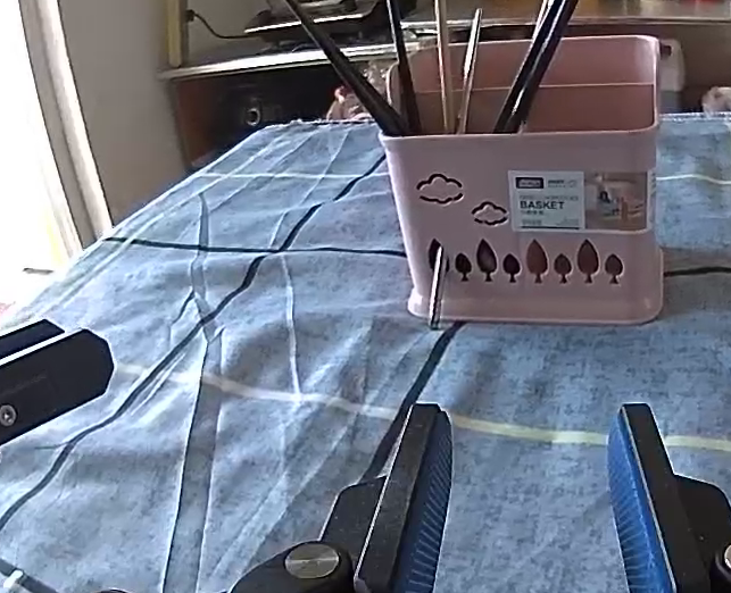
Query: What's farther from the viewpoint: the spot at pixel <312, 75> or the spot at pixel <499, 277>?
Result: The spot at pixel <312, 75>.
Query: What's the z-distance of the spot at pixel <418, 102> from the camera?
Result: 39 cm.
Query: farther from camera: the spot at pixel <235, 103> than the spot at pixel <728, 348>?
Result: Yes.
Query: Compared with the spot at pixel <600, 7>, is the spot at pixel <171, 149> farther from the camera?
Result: Yes.
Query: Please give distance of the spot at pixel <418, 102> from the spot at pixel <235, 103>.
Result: 148 cm.
